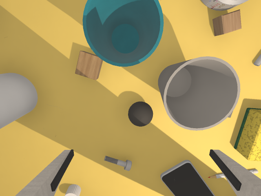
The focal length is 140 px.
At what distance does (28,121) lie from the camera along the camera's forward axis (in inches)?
10.69

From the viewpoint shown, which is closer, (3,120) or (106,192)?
(3,120)

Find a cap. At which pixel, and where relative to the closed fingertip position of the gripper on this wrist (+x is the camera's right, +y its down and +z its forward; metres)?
[73, 191], offset (-0.127, 0.151, 0.188)

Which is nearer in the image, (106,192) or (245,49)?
(245,49)

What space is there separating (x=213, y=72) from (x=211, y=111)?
0.168 feet

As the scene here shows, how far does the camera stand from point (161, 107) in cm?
26.8

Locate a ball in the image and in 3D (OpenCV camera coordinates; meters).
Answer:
(140, 114), at (0.016, 0.025, 0.227)

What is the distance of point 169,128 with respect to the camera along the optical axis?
0.281 metres

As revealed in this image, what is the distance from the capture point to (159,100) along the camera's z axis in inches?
10.41

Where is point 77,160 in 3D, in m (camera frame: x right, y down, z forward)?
(-0.110, 0.128, 0.297)

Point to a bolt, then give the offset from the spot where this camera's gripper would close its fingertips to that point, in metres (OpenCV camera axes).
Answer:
(120, 162), offset (-0.029, 0.086, 0.173)

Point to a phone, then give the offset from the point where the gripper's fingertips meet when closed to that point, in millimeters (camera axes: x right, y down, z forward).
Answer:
[185, 181], offset (109, 135, 195)

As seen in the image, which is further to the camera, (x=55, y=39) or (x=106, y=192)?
(x=106, y=192)

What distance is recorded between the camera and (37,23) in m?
0.226

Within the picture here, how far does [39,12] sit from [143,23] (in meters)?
0.166

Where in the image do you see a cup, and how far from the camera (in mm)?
[199, 92], 227 mm

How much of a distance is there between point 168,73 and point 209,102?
0.248 feet

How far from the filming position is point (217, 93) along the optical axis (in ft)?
0.632

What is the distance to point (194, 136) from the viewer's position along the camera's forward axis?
0.287 meters

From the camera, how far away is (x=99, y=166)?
303 millimetres

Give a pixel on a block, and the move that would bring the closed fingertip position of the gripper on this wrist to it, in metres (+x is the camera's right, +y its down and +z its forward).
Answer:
(88, 65), offset (-0.074, -0.092, 0.112)

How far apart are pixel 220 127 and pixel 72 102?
288 millimetres

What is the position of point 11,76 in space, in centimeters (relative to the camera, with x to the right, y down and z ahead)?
(-18.7, -3.3, 22.6)
